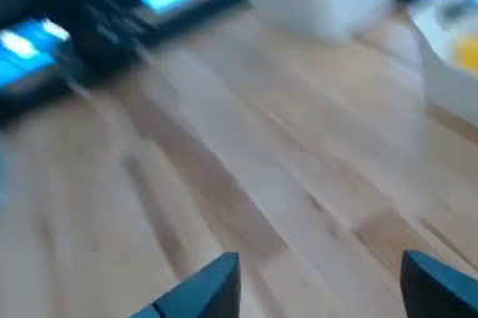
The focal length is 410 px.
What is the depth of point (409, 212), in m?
0.31
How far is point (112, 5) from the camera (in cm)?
61.4
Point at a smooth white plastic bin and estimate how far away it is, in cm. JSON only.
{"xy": [325, 9], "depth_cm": 47.5}
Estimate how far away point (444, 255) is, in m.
0.28
